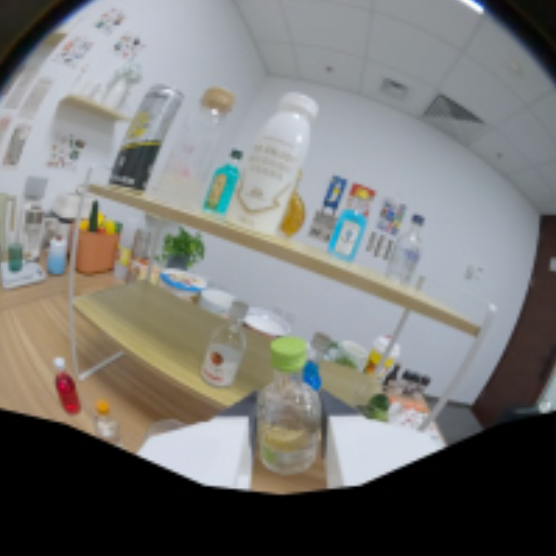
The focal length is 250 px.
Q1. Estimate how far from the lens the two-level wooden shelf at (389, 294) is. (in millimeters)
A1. Approximately 180 mm.

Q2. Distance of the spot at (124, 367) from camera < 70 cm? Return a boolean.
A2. true

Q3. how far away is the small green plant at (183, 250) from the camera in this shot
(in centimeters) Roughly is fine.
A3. Approximately 142 cm.

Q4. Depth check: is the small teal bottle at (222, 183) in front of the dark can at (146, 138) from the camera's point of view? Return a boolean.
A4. false

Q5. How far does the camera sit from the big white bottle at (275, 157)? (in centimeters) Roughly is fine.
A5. That's 19 cm.

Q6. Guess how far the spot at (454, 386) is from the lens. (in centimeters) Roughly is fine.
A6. About 17 cm.

